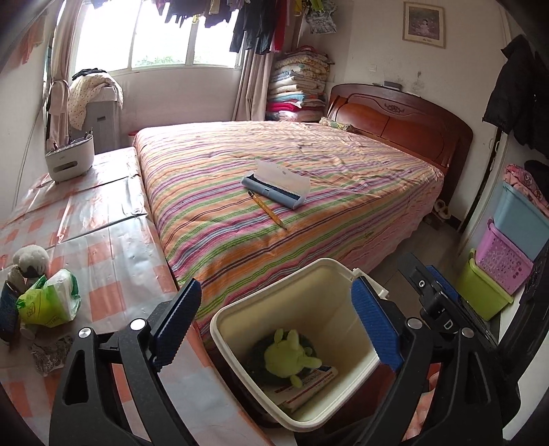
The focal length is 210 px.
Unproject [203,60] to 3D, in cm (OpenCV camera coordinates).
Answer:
(-91.8, -212.1, 198.7)

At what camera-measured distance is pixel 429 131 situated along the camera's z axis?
1424 mm

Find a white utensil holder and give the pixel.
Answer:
(70, 158)

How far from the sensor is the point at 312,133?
1.410 meters

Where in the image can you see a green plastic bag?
(48, 302)

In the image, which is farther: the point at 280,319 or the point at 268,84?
the point at 268,84

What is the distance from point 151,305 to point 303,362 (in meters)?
0.236

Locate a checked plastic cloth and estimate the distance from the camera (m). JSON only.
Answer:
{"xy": [96, 213], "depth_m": 0.347}

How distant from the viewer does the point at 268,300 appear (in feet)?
0.878

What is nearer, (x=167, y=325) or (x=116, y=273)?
(x=167, y=325)

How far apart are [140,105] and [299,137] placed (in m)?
2.023

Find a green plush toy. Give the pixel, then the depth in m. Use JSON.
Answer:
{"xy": [292, 353], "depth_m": 0.288}

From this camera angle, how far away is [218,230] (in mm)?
353

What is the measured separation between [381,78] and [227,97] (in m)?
1.940

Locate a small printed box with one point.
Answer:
(305, 384)

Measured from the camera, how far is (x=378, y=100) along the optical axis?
69.55 inches

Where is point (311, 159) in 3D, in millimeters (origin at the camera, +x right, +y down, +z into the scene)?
(141, -260, 784)

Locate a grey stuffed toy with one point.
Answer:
[29, 261]

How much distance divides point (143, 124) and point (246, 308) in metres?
2.650

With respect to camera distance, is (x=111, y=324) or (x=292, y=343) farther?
(x=292, y=343)

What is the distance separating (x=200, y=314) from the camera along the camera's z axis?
263 mm

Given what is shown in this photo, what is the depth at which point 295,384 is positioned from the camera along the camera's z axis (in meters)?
0.265

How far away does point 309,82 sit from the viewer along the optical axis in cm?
216.0
